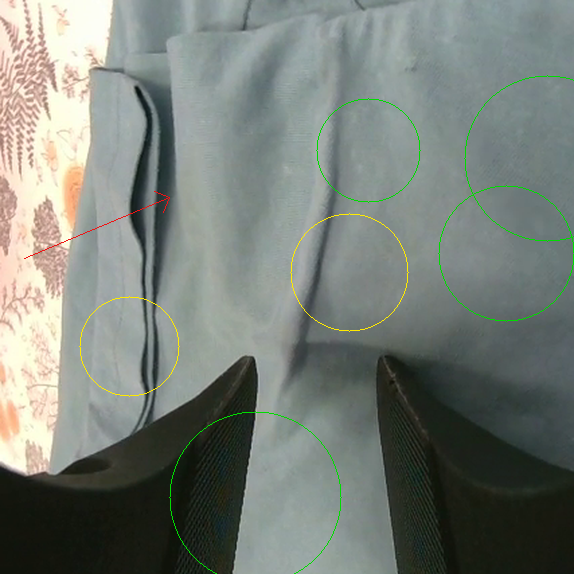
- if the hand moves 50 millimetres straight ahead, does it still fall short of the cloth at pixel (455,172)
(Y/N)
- N.
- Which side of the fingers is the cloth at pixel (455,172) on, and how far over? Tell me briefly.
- 34 millimetres right to line up with the cloth at pixel (455,172).
